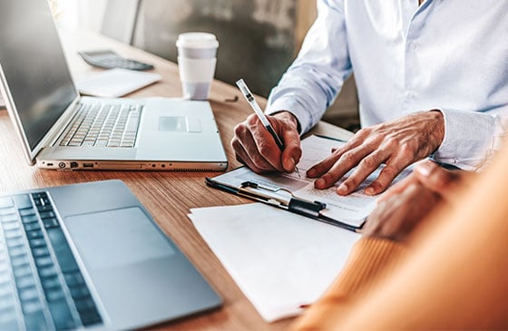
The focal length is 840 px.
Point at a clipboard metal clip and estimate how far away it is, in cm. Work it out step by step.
Position in the image: (281, 199)
Edges: (240, 187), (322, 209)
Apparent size = √((322 - 240)² + (209 - 187)²) = 85 px
Real size ≈ 10.3 cm
Depth = focal length × real size / apparent size = 840 × 10.3 / 85 = 101.8 cm
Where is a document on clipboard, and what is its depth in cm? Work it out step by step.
Position in the image: (304, 188)
Edges: (208, 179), (404, 177)
Apparent size = √((404 - 208)² + (179 - 177)²) = 196 px
Real size ≈ 24.4 cm
Depth = focal length × real size / apparent size = 840 × 24.4 / 196 = 104.6 cm
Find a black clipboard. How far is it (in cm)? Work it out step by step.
Position in the image: (281, 201)
Edges: (207, 178), (361, 227)
Apparent size = √((361 - 207)² + (227 - 178)²) = 162 px
Real size ≈ 19.8 cm
Depth = focal length × real size / apparent size = 840 × 19.8 / 162 = 102.7 cm
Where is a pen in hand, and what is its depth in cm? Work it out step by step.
Position in the image: (261, 116)
Edges: (238, 80), (299, 176)
Apparent size = √((299 - 238)² + (176 - 80)²) = 114 px
Real size ≈ 16.3 cm
Depth = focal length × real size / apparent size = 840 × 16.3 / 114 = 120.1 cm
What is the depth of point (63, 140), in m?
1.159
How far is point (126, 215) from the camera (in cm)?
97.1
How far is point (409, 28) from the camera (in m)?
1.346
